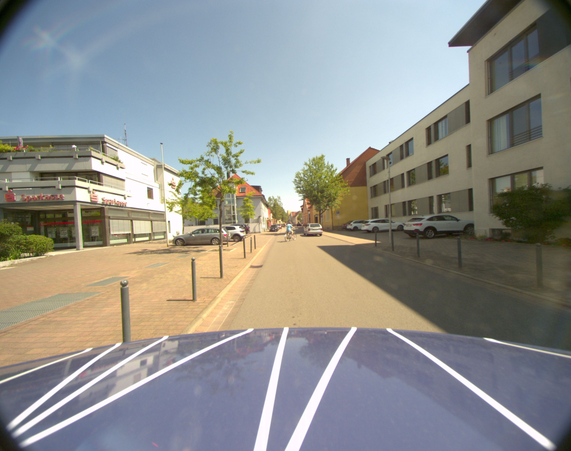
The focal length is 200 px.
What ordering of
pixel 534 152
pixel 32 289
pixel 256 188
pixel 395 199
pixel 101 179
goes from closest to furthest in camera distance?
1. pixel 32 289
2. pixel 534 152
3. pixel 101 179
4. pixel 395 199
5. pixel 256 188

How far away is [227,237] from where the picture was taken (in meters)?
16.4

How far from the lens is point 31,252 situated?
11387 mm

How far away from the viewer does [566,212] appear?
7289mm

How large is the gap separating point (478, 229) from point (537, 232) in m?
3.94

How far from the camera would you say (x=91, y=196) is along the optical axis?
14888 mm

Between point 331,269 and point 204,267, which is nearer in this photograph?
point 331,269

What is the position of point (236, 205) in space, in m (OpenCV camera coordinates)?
(-9.61, -4.19, 38.18)

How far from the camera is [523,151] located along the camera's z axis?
374 inches

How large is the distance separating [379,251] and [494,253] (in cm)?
425

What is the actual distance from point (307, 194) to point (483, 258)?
25.8 m

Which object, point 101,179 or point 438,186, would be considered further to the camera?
point 438,186

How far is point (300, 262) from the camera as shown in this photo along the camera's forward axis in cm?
851

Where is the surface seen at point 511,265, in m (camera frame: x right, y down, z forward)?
(6.93, 1.17, 6.18)

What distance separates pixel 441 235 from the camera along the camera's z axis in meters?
13.0

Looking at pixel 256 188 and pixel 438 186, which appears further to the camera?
pixel 256 188

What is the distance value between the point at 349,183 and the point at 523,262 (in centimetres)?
2778

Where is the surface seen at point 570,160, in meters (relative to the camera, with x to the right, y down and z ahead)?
(11.30, -2.68, 7.99)

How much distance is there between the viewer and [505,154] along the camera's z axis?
10.3 metres

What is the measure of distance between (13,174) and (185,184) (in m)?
15.4

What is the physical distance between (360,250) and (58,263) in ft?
52.3

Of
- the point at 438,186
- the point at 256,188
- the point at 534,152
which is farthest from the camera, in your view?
the point at 256,188

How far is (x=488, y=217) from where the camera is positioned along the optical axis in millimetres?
11295
